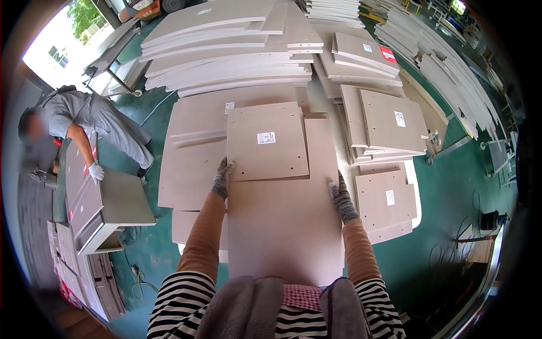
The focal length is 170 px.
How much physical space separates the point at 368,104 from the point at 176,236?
910mm

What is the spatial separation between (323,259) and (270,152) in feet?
1.283

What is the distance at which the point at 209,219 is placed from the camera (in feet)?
1.359

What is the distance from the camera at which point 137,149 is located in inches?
50.72

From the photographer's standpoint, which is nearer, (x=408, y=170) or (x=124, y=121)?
(x=408, y=170)

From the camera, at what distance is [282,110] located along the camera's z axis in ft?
2.020

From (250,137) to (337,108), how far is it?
407 millimetres

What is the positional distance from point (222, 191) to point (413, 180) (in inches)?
32.39

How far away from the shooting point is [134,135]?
127.4cm

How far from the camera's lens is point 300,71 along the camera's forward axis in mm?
643

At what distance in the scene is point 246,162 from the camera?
1.896 ft

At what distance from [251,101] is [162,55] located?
18.28 inches

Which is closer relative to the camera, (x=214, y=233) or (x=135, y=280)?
(x=214, y=233)

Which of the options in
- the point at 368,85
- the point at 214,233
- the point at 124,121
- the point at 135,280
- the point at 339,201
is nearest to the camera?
the point at 214,233

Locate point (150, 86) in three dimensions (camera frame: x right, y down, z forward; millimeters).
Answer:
(-531, -359, 612)

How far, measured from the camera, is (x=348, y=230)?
0.422m

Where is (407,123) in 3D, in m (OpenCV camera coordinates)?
(0.513, -0.150, 0.462)

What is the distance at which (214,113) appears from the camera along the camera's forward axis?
73.8cm

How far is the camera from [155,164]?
1.672 metres

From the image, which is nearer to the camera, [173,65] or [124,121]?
[173,65]

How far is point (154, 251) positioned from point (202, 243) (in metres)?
1.632

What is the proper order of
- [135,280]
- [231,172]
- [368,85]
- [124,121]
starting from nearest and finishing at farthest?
[231,172] → [368,85] → [124,121] → [135,280]

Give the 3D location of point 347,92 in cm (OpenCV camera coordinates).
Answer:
(29.6, -25.9, 54.0)
